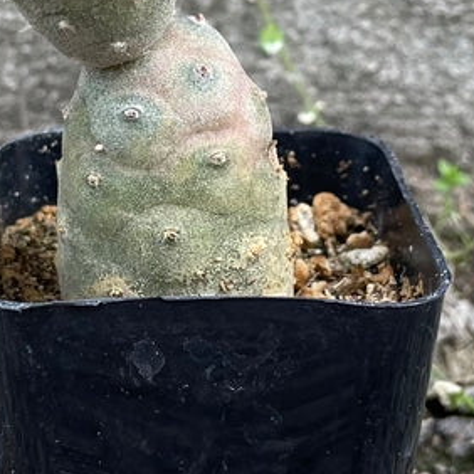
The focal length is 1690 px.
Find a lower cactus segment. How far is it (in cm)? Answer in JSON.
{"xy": [172, 177], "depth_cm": 24.4}
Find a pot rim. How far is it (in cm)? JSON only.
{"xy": [202, 298], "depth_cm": 23.3}
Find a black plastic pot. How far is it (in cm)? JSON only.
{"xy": [204, 458], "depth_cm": 24.0}
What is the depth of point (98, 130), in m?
0.25
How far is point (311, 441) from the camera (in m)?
0.24
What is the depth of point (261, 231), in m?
0.25
